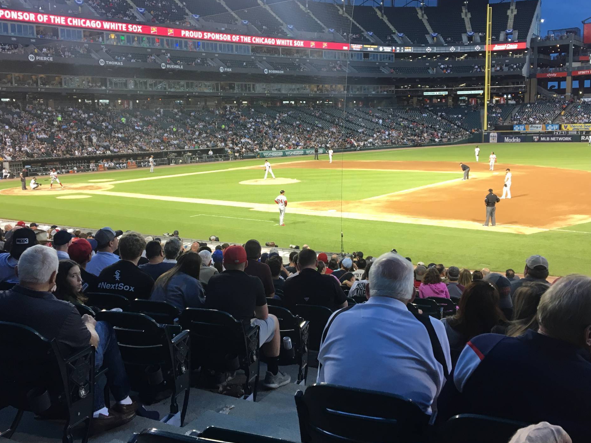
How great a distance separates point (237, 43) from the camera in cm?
4155

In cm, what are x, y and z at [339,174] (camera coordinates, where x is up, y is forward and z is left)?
(357, 4099, -333)

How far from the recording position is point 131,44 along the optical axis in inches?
2317

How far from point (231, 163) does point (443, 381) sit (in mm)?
52582

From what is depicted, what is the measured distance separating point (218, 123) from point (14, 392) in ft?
210

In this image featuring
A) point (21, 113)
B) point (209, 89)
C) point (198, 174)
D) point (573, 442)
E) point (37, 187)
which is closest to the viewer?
point (573, 442)

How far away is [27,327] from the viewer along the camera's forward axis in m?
3.87

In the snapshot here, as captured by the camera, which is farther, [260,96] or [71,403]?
[260,96]

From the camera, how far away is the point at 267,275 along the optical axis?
25.0ft

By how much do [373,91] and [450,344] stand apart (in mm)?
70426

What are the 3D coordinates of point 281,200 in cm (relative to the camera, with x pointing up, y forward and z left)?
(87, 2201, 58)

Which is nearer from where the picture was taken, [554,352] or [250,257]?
[554,352]

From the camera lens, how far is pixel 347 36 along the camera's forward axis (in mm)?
17641

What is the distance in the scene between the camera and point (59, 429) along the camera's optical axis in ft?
15.1

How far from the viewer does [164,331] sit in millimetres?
4599

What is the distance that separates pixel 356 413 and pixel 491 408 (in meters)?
0.73

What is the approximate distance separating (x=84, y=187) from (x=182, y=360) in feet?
113

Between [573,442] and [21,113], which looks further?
[21,113]

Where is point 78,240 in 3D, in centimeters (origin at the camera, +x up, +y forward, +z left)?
(-26, 723, 295)

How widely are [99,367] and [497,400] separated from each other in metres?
3.22

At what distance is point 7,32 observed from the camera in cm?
5035

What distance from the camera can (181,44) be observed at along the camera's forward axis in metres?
62.7

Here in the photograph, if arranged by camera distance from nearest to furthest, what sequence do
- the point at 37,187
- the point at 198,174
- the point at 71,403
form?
the point at 71,403
the point at 37,187
the point at 198,174
